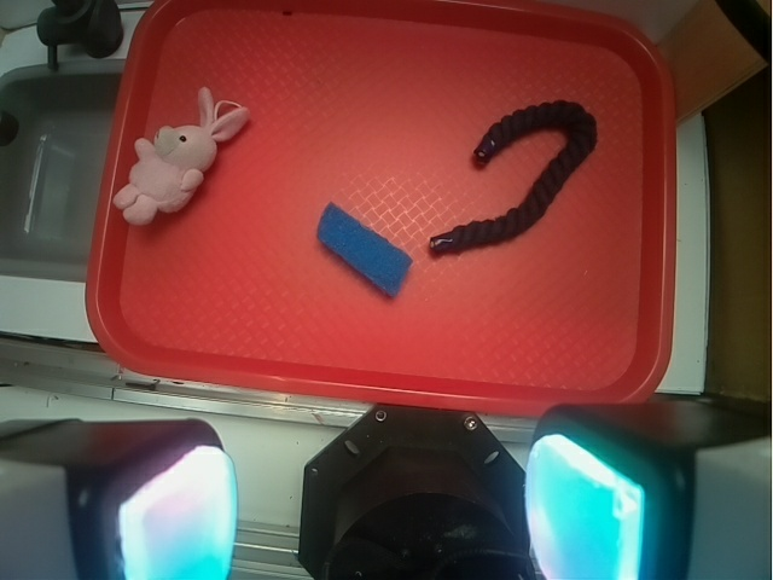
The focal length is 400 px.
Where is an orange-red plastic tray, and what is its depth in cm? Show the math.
Pixel: (388, 363)
Edge pixels: (102, 189), (673, 214)
Size in pixels = sqrt((673 - 102)^2 + (214 - 189)^2) = 572 px
Real size: about 42.3 cm
Distance = focal length * real size / size in pixels = 400 * 42.3 / 572 = 29.6 cm
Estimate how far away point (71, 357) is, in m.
0.30
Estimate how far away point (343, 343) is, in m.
0.29
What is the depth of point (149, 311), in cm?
29.3
